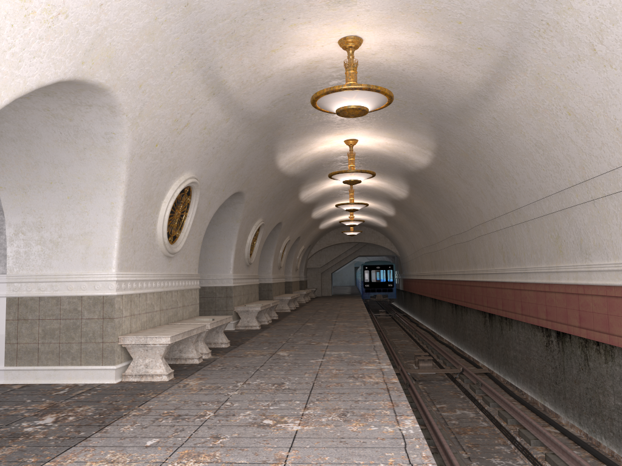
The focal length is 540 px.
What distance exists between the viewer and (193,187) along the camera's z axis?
791 cm

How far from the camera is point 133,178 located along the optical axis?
240 inches

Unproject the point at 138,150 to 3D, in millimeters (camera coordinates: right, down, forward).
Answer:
(-1905, -907, 5937)

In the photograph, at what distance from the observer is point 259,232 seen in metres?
14.1

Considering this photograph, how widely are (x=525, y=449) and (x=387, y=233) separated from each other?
2155 cm

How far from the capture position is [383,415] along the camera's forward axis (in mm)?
4351

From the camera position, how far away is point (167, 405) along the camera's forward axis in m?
4.88

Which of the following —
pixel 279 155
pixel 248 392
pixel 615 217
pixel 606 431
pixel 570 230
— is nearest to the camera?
pixel 248 392

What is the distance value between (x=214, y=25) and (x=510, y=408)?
667 cm

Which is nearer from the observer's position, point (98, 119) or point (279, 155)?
point (98, 119)

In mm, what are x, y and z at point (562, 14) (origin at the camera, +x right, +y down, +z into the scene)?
(2199, -1913, 4705)

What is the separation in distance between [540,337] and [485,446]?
243 centimetres

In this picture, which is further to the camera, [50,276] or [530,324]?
[530,324]

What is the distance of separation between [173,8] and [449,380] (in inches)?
376

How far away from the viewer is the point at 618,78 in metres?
4.78

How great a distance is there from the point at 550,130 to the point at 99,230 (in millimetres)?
5406

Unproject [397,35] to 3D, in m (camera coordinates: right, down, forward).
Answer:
(1.02, -2.34, 6.38)

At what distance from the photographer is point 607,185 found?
582 centimetres

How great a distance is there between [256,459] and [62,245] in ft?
13.0

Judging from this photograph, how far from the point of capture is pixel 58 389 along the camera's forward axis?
5699 millimetres

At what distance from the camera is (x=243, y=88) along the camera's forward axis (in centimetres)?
700

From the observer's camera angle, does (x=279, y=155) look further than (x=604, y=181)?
Yes

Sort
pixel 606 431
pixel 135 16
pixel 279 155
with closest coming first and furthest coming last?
pixel 135 16 → pixel 606 431 → pixel 279 155
